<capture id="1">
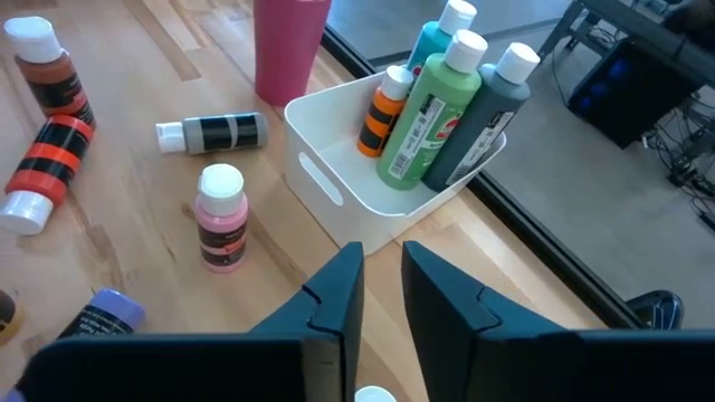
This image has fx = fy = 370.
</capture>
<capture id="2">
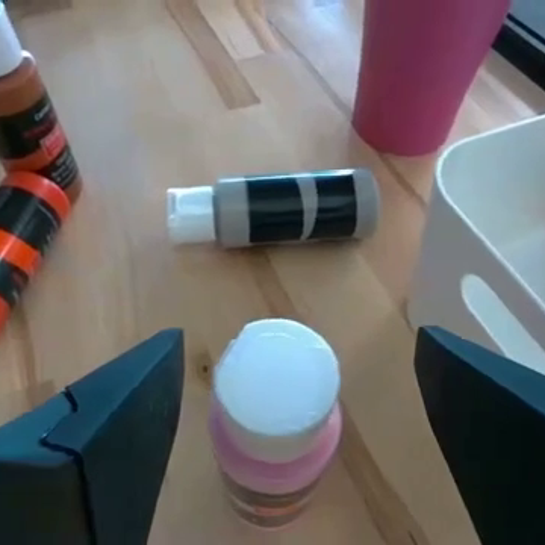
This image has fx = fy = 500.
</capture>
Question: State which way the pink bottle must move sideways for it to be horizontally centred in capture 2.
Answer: Left

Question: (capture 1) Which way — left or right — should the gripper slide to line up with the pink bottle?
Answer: Left

